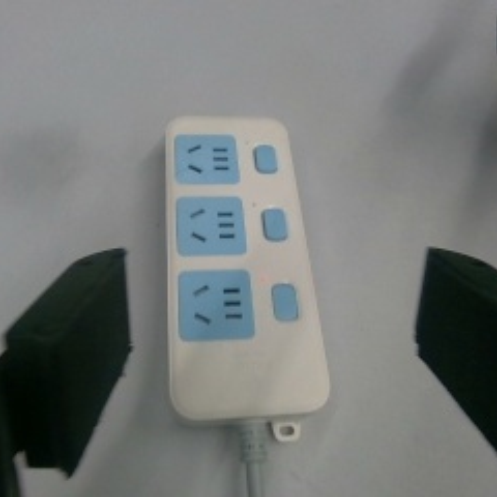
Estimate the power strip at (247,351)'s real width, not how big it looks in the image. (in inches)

2.7 in

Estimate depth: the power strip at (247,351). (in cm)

20.1 cm

